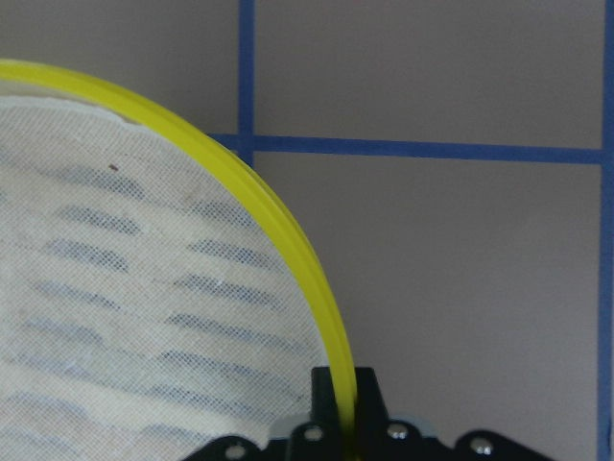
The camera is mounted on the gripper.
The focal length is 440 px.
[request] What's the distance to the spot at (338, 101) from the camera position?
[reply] I'd estimate 281 mm.
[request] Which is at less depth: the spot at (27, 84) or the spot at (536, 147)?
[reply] I'd say the spot at (27, 84).
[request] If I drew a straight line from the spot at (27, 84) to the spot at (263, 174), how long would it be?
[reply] They're about 153 mm apart.
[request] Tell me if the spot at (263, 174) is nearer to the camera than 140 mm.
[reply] No.
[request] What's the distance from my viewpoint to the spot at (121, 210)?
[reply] 158 mm or so.
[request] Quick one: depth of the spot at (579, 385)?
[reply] I'd say 289 mm.
